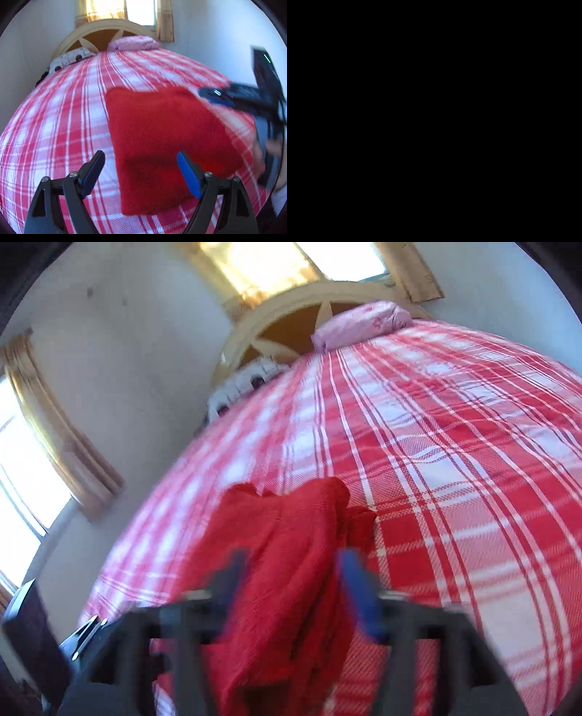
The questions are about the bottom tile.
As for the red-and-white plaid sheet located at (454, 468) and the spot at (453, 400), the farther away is the spot at (453, 400).
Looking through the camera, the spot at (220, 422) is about 1094 millimeters away.
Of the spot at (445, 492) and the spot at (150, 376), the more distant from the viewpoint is the spot at (150, 376).
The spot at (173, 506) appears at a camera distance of 548 millimeters.
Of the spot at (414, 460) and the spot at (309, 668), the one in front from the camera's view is the spot at (309, 668).
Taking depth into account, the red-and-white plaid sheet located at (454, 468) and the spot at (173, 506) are 610 millimeters apart.
